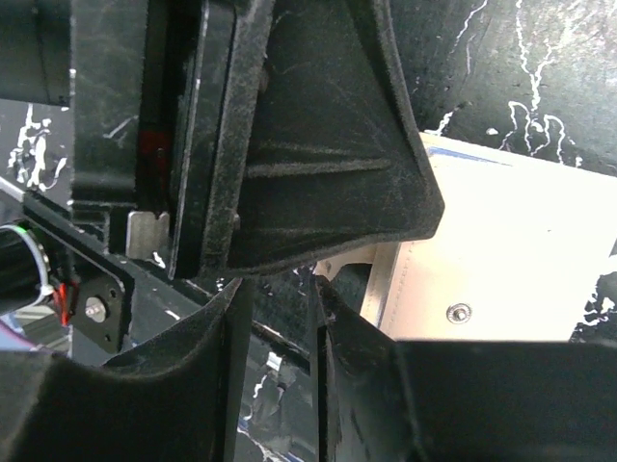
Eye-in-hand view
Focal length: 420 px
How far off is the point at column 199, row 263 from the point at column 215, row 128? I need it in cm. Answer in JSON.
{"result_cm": 2.6}

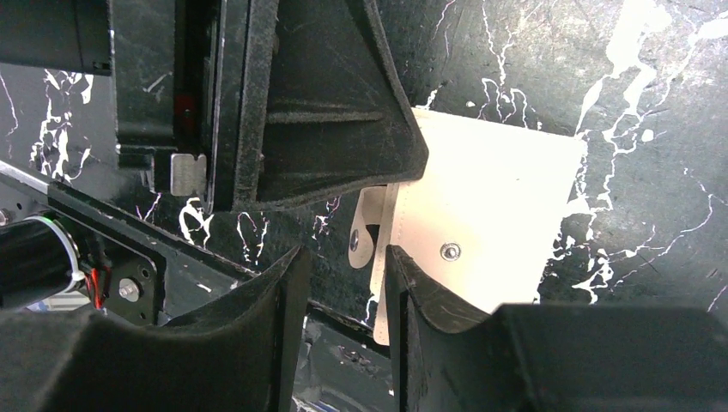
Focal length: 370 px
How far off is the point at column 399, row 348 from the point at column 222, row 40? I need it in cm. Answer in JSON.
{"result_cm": 7.9}

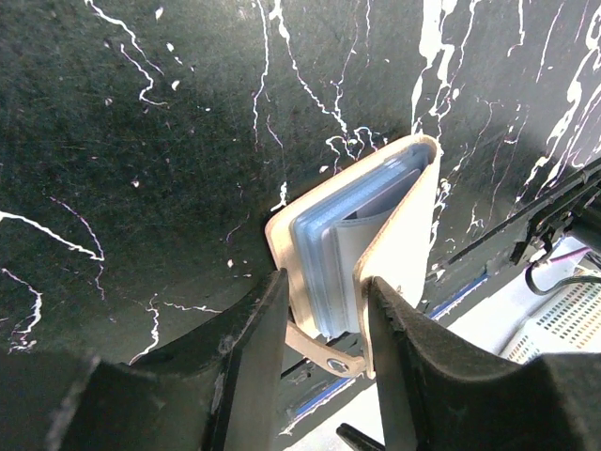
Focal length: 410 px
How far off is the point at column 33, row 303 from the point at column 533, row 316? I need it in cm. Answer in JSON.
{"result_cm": 76.5}

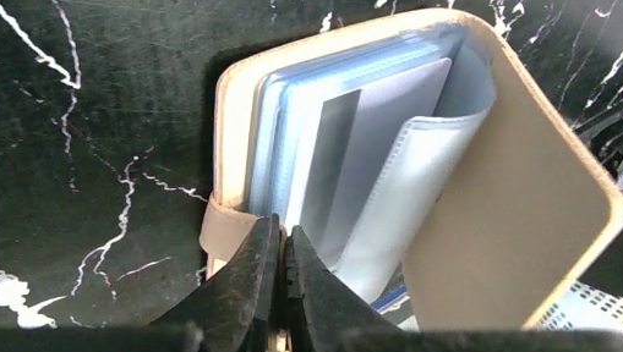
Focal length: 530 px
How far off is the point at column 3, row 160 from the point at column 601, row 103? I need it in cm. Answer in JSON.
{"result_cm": 32.3}

